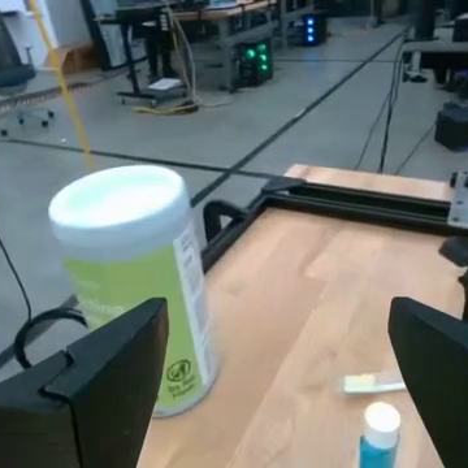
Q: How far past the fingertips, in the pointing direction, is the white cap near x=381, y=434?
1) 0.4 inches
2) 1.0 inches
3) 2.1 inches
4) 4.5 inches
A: 4) 4.5 inches
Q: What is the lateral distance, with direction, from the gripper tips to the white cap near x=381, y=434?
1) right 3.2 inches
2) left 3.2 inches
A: 1) right 3.2 inches
